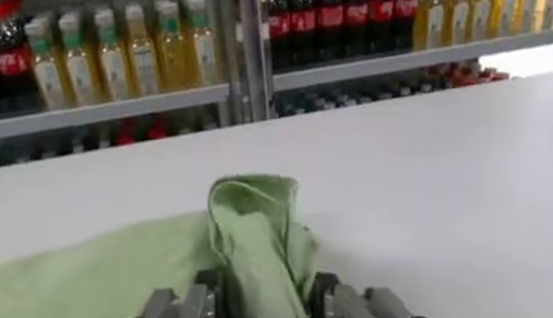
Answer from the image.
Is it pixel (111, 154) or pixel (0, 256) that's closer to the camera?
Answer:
pixel (0, 256)
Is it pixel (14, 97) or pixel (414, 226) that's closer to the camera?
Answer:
pixel (414, 226)
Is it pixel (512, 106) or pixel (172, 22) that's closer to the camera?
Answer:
pixel (512, 106)
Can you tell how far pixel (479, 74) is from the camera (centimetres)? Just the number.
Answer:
137.4
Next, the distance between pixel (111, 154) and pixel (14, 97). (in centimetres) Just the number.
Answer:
61.3
